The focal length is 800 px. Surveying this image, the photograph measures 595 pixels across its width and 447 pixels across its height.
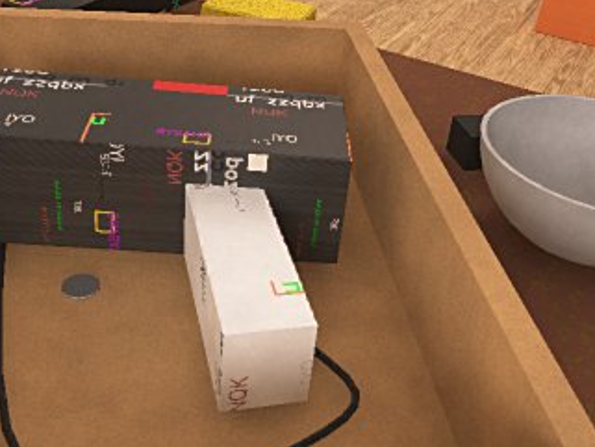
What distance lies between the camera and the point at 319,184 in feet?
1.31

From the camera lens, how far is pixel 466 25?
8.935 feet

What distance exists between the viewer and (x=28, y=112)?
1.317 ft

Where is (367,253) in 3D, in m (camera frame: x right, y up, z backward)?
(0.040, -0.016, -0.446)

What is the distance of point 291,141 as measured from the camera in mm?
402

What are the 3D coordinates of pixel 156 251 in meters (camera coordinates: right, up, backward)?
(-0.073, -0.014, -0.422)

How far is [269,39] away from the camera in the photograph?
0.53 meters

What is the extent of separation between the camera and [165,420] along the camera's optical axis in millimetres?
337

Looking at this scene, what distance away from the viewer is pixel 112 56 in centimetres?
51.8

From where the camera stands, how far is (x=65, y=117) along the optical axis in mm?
400

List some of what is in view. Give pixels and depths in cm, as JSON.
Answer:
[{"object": "box", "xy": [247, 299], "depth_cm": 33.0}]
